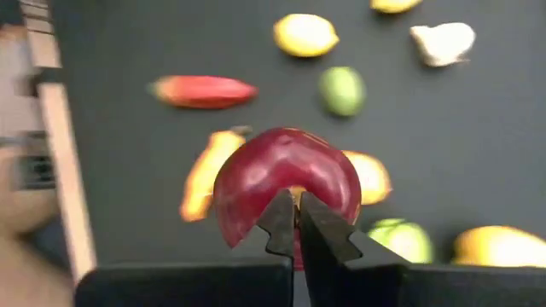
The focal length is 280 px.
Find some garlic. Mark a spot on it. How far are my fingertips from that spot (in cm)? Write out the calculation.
Where the fingertips would meet: at (301, 202), depth ≈ 10.9 cm
Garlic: at (444, 41), depth ≈ 32.3 cm
Ahead = object depth - fingertip depth = 32.3 - 10.9 = 21.4 cm
Right of the fingertips ≈ 19.0 cm
Down from the fingertips ≈ -15.3 cm
Straight-line distance = √(ahead² + right² + down²) = √(21.4² + 19.0² + (-15.3)²) = 32.5 cm
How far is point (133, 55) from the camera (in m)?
0.434
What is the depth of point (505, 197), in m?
0.320
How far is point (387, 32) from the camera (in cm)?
37.1
